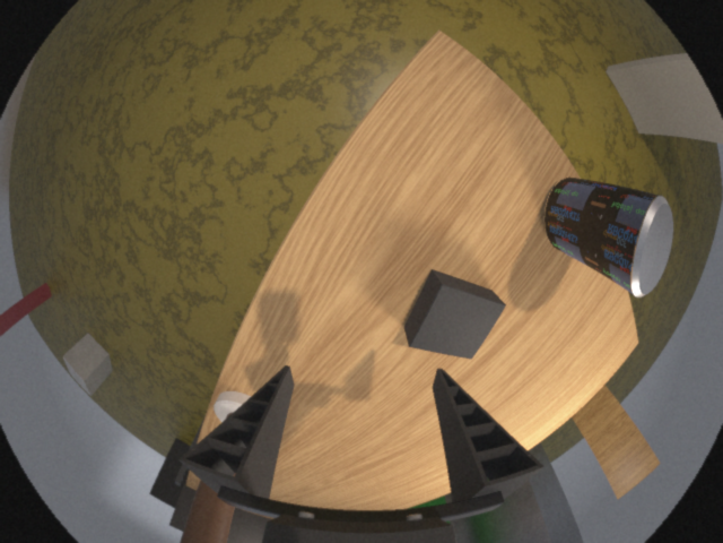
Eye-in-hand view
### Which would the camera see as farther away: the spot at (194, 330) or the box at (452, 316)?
The spot at (194, 330).

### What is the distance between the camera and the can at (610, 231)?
9.9 centimeters.

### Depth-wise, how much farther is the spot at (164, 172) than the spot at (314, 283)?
51.8 centimeters.

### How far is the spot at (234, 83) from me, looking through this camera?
61.0 centimeters.

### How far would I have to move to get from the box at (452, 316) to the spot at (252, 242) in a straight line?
83.5 centimeters.

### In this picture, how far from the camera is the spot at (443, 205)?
17.7 centimeters.

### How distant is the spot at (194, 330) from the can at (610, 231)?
140.8 centimeters.

